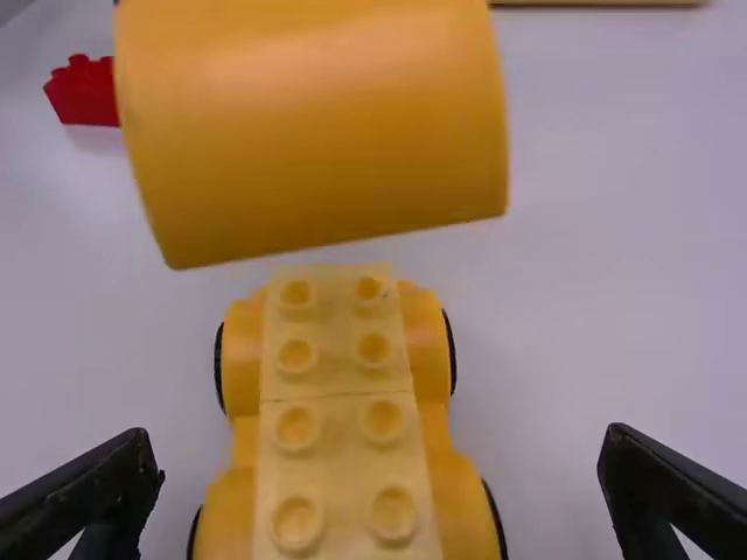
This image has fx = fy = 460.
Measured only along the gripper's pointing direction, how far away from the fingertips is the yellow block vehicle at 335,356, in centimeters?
1.1
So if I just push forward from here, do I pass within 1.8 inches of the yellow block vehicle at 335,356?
yes
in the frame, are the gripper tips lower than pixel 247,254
yes
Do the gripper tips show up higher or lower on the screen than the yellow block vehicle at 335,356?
lower
